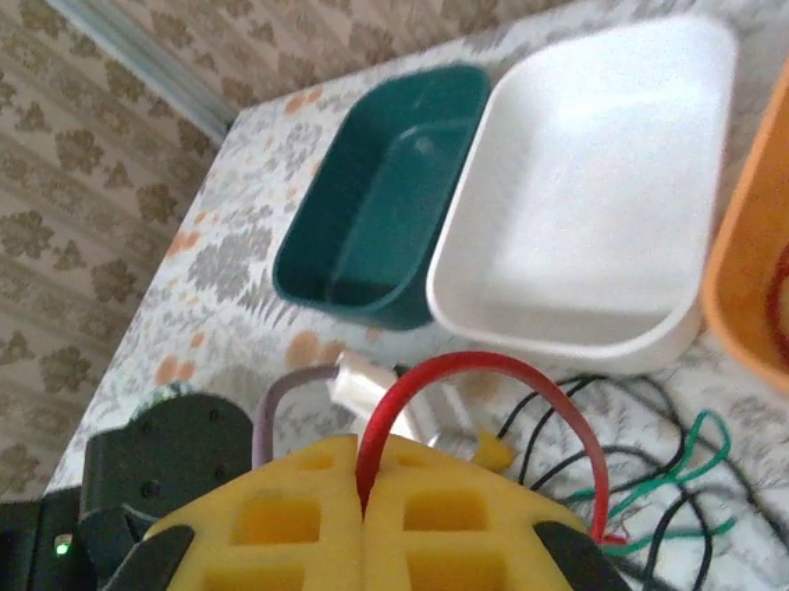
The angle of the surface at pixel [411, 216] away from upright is 89 deg.
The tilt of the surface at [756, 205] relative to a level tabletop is 83 deg.
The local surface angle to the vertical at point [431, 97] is 10 deg.
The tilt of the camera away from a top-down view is 45 deg.
